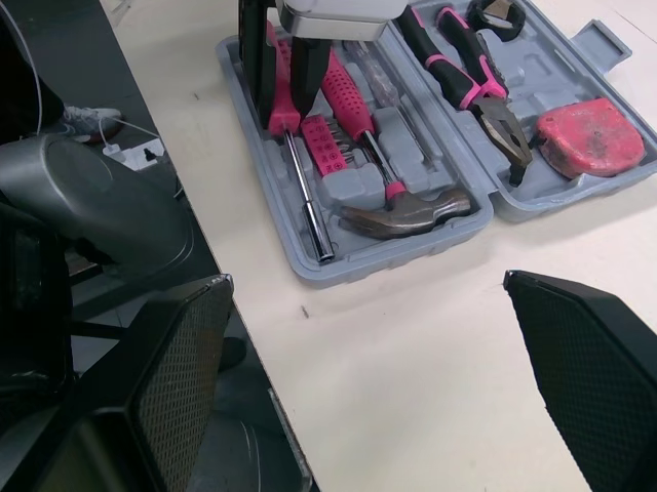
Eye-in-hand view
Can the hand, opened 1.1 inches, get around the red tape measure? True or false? False
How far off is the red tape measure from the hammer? Approx. 5 inches
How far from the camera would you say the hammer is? Approx. 9 inches
